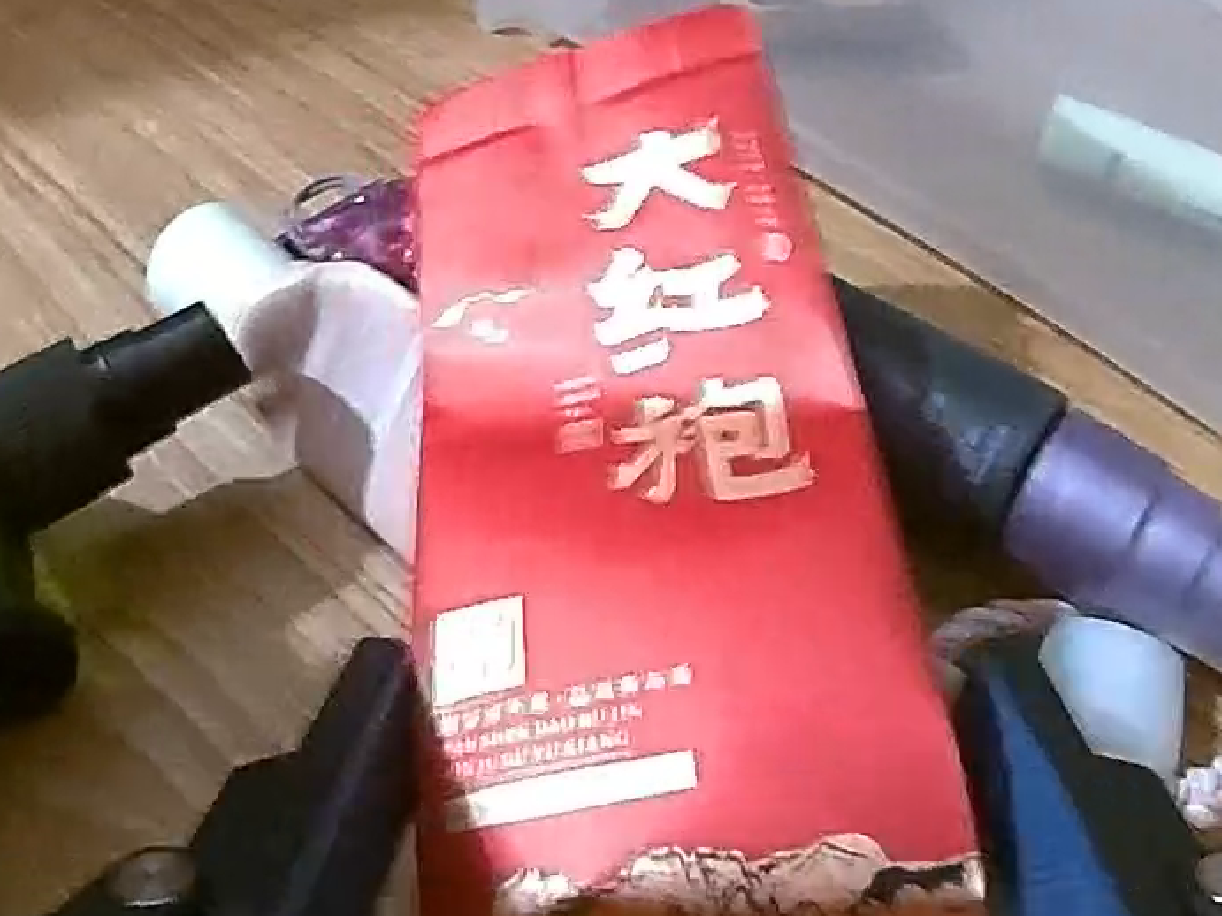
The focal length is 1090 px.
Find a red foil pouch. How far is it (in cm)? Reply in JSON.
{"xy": [690, 787], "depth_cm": 9.7}
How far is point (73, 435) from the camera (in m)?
0.12
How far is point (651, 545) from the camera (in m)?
0.11
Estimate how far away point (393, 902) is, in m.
0.12
